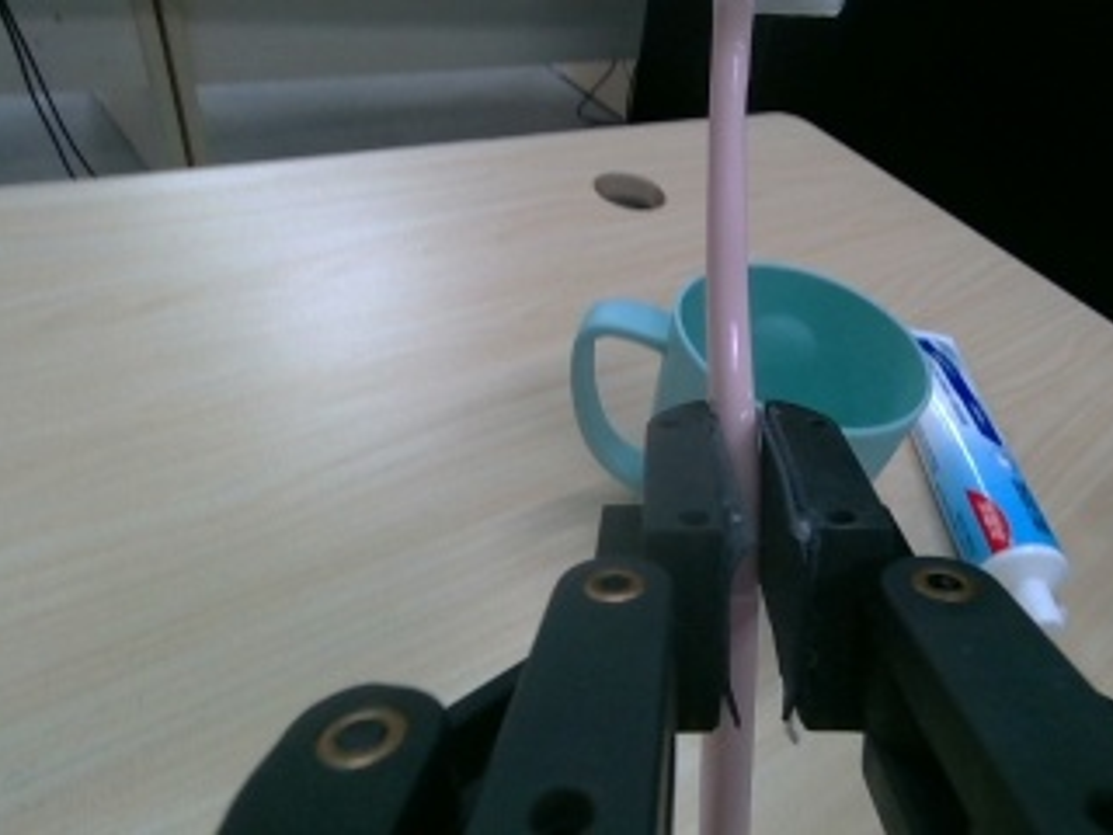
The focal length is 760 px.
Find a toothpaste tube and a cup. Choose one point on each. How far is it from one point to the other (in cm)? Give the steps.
Toothpaste tube: pixel (1003, 537), depth ≈ 30.2 cm
Cup: pixel (836, 353), depth ≈ 28.6 cm
Difference across the image ≈ 10.1 cm
Depth difference = 30.2 - 28.6 = 1.6 cm
Total distance = √(difference across the image² + depth difference²) = √(10.1² + 1.6²) = 10.2 cm
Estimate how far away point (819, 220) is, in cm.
54.0
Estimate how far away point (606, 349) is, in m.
0.38
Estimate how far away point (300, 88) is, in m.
1.76
